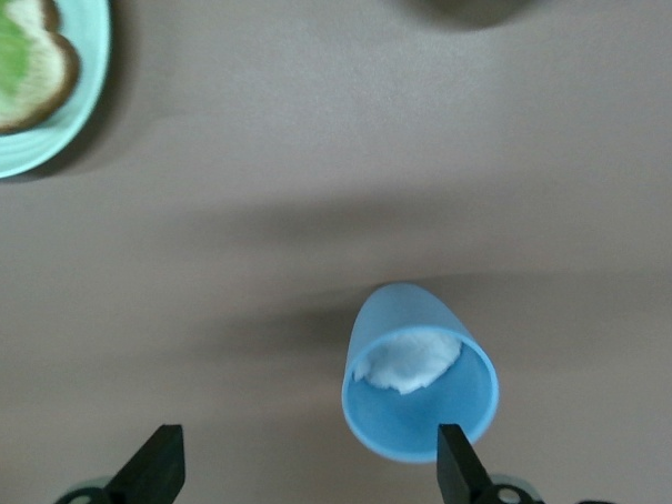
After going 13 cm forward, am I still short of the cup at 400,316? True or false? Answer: false
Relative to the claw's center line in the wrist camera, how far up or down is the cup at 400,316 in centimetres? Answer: 3.0 cm up
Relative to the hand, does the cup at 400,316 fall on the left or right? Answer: right
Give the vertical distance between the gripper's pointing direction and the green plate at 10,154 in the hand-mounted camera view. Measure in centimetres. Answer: 12.7 cm up
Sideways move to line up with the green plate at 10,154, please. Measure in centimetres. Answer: 20.1 cm left
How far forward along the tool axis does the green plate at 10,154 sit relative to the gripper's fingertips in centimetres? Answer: 12.1 cm
